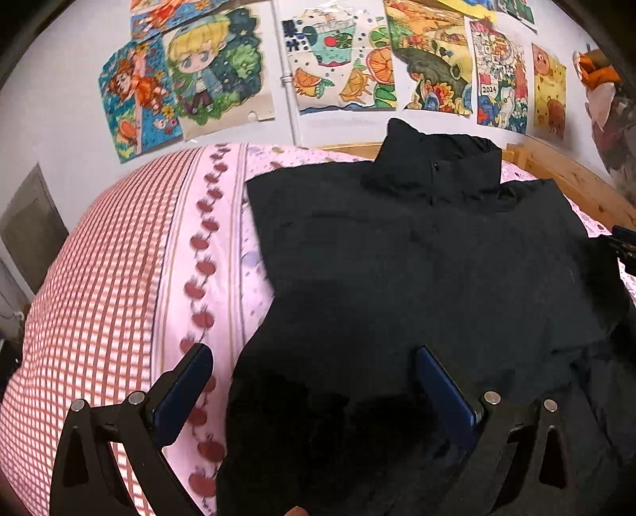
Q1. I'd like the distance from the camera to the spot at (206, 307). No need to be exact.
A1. Around 18 cm.

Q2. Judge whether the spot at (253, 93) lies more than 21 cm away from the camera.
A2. Yes

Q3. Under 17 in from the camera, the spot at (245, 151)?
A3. Yes

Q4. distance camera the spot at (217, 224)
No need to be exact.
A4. 23 cm.

